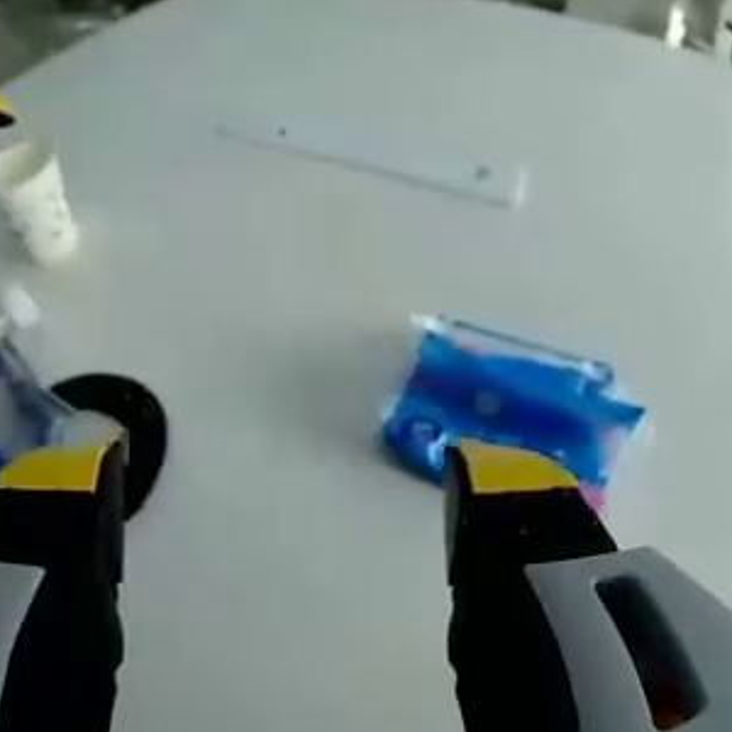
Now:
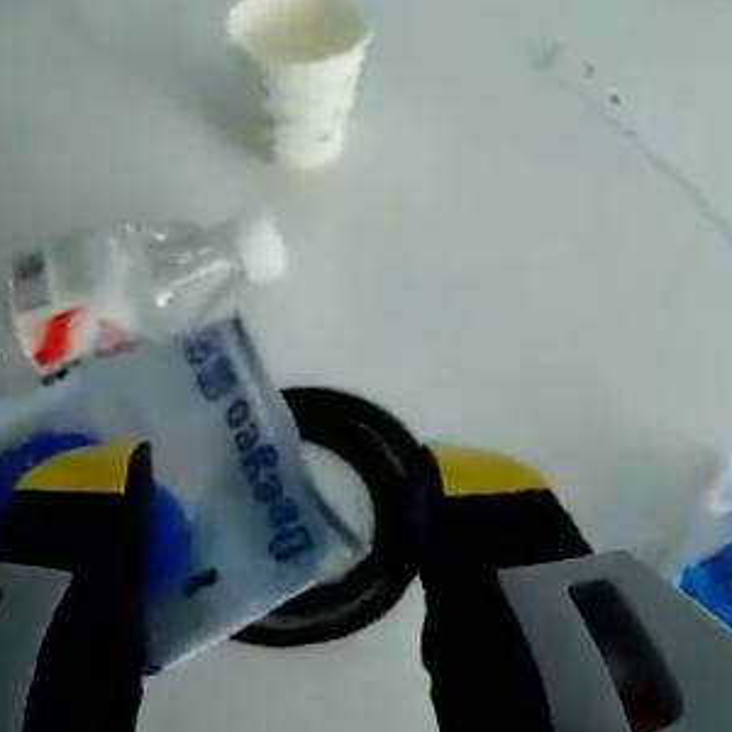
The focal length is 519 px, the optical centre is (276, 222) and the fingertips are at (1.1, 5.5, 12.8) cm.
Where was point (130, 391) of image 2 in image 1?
out of view
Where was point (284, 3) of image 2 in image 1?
[8, 154]
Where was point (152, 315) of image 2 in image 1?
out of view
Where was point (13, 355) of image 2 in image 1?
out of view
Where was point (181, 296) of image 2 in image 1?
out of view
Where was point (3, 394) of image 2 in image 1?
out of view
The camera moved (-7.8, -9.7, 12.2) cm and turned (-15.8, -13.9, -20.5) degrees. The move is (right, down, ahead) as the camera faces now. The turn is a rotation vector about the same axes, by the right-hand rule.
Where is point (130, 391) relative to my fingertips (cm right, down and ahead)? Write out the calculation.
In image 1: out of view, so can't triangulate
Depth by eye ≈ 18.6 cm
Right of the camera ≈ -5.6 cm
Down from the camera ≈ 6.5 cm
Offset = (right, down, depth) - fingertips = (-5.6, 6.5, 18.6) - (1.1, 5.5, 12.8) = (-6.7, 1.0, 5.8) cm
Between the fingers? no
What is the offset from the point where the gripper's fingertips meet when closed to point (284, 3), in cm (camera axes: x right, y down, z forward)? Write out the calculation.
In image 1: (8, 154)
Lens distortion: too large to triangulate
Depth by eye ≈ 26.1 cm
Right of the camera ≈ 0.4 cm
Down from the camera ≈ -11.7 cm
Offset = (right, down, depth) - fingertips = (0.4, -11.7, 26.1) - (1.1, 5.5, 12.8) = (-0.7, -17.2, 13.3) cm
Between the fingers? no
